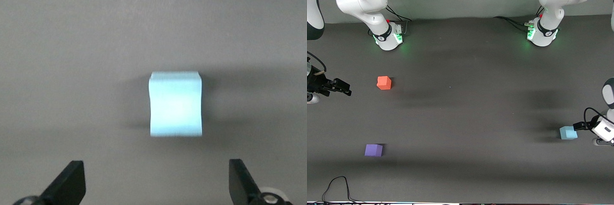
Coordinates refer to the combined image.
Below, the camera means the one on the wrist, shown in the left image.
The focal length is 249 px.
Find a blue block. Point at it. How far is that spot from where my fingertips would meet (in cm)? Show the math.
Where the fingertips would meet: pixel (157, 176), depth ≈ 16.4 cm
Blue block: pixel (176, 104), depth ≈ 27.0 cm
Ahead = object depth - fingertip depth = 27.0 - 16.4 = 10.6 cm
Right of the fingertips ≈ 1.3 cm
Down from the fingertips ≈ -3.9 cm
Total distance = √(ahead² + right² + down²) = √(10.6² + 1.3² + (-3.9)²) = 11.4 cm
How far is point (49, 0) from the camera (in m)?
0.30
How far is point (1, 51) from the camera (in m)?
0.32
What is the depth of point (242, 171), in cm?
13.2
